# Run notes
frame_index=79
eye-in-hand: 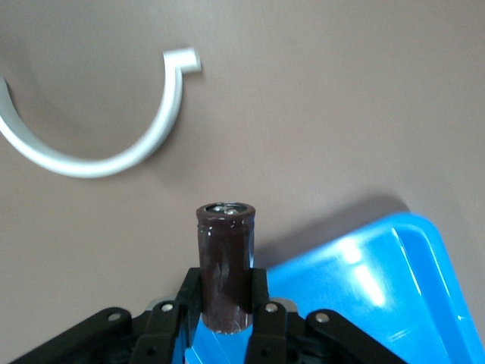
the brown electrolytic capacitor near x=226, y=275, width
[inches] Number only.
1.0
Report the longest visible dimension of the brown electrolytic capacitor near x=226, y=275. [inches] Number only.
2.6
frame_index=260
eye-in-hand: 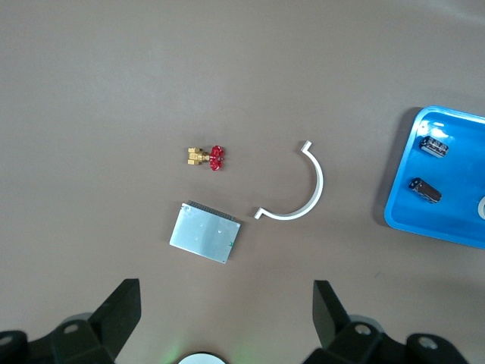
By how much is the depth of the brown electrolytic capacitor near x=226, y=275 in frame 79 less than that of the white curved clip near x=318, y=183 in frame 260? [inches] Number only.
18.9
